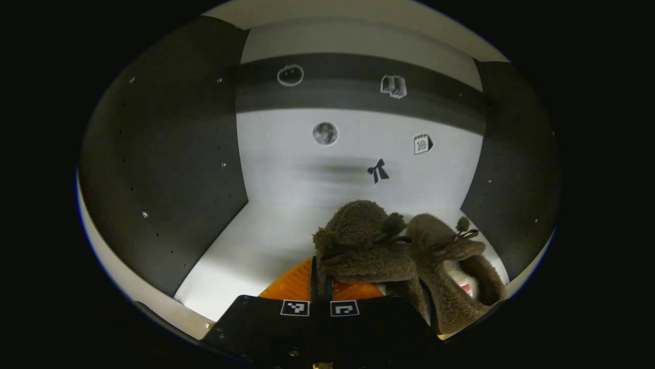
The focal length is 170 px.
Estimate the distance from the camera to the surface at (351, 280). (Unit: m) 0.096 metres.
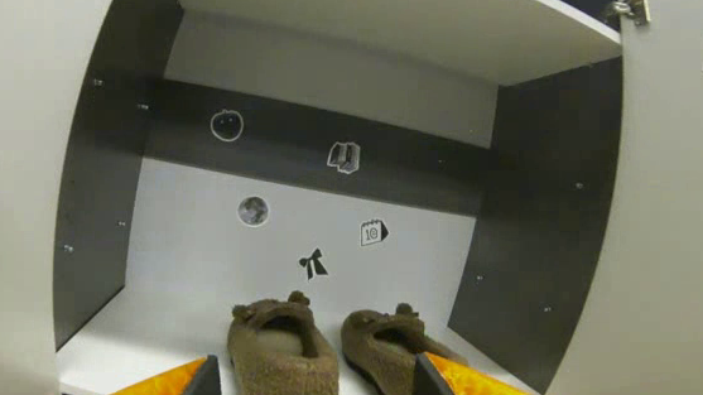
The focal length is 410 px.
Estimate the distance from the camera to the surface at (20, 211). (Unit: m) 0.171 metres.
